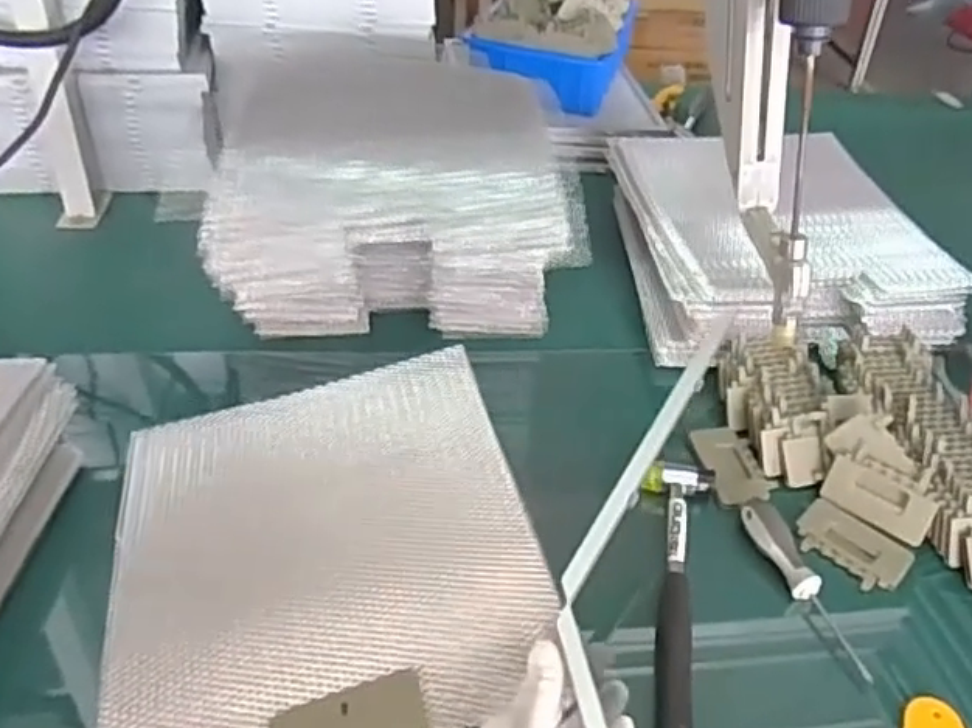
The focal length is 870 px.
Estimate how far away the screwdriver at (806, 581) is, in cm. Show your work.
Edges: (745, 503), (872, 682)
Actual size across the view ≈ 16.5 cm
Size in the image = √((872 − 745)² + (682 − 503)²) = 219 px
Depth = focal length × actual size ÷ size in the image = 870 × 16.5 ÷ 219 = 65.5 cm
